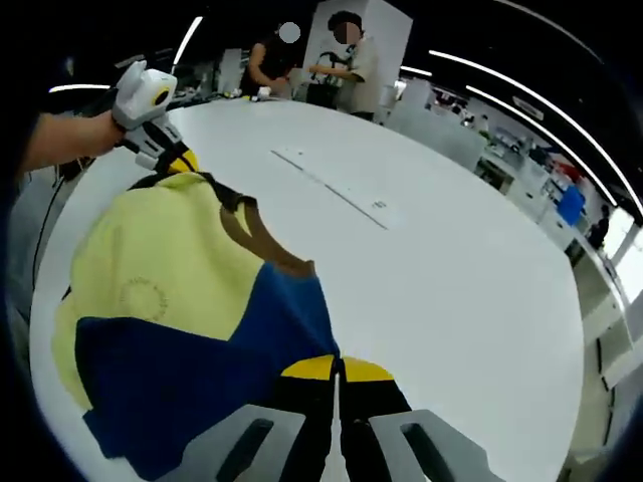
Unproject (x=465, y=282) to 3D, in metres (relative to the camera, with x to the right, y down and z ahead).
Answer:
(0.152, 0.031, 0.203)

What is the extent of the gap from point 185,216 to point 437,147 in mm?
868

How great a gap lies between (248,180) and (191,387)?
271mm

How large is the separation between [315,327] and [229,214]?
13.9cm

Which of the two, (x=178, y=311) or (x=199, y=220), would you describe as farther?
(x=199, y=220)

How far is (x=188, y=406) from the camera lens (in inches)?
3.29

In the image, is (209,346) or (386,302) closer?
(209,346)

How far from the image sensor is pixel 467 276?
21.1 centimetres

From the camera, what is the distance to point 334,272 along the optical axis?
190 mm

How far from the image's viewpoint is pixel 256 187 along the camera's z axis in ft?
0.89

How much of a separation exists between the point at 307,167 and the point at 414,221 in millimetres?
192

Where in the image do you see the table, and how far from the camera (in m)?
(452,291), 0.192 m

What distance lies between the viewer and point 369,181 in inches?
12.92

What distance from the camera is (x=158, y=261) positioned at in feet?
0.46

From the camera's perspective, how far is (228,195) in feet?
0.69

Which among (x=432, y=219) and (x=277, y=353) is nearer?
(x=277, y=353)

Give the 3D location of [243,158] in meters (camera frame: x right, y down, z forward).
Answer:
(-0.157, -0.176, 0.335)

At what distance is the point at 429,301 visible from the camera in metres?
0.18
